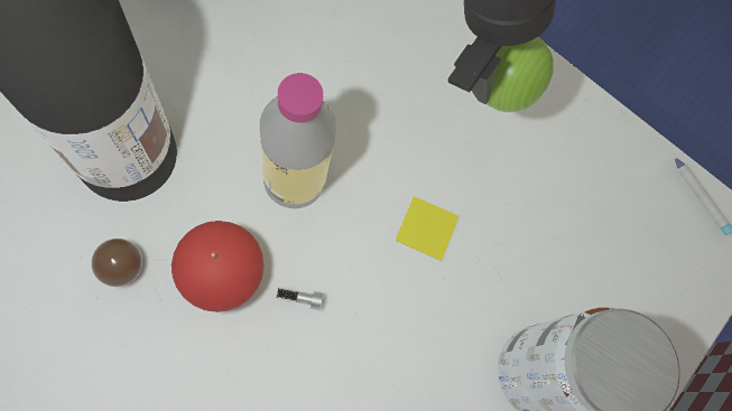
- Which is nearer in depth, the ball at column 117, row 262 or the pen at column 704, row 197?
= ball
- Is the separation between the jar at column 591, row 370 and the camera under 20 cm?
= No.
- How long would a straight line from the bottle at column 296, row 141 to the jar at column 591, row 370 be in centimeters? Number only.
= 24.5
- Looking at this photo, is the point at column 155, row 304 farther from the camera than the bottle at column 296, row 141?
= Yes.
- How much is the distance from the pen at column 704, row 197 to the ball at column 117, row 262 in centimeters? Number only.
= 53.1
